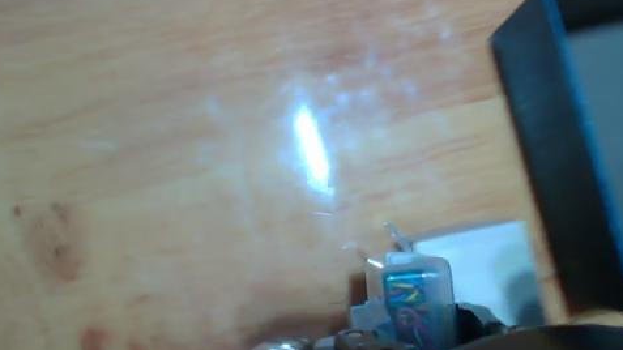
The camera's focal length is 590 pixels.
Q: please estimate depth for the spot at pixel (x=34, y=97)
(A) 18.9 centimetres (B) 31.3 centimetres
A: B
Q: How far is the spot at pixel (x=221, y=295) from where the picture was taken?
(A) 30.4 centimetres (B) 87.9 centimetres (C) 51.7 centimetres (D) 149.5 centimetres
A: A
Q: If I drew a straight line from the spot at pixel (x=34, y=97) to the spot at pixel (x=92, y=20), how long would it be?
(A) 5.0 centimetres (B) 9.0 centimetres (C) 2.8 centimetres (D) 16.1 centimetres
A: A
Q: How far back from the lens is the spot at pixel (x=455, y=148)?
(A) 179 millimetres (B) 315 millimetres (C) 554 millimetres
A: B
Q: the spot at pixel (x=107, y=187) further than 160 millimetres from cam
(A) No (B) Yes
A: B
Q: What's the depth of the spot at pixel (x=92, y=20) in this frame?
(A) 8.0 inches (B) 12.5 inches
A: B
